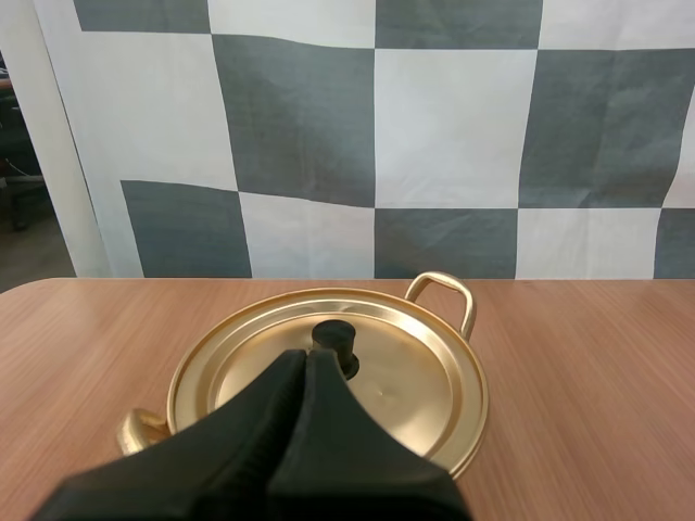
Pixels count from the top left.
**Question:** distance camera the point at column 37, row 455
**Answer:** About 10.6 inches.

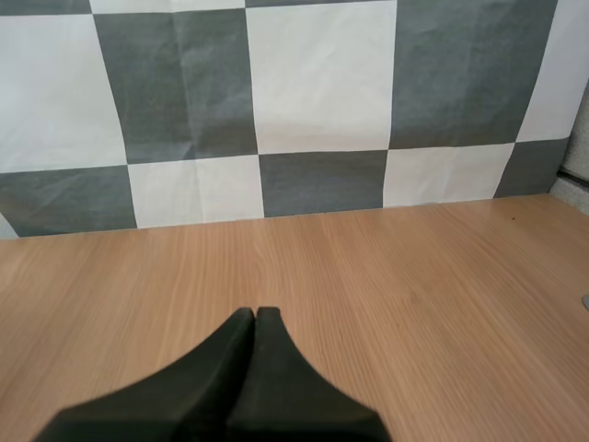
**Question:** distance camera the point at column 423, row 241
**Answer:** About 15.8 inches.

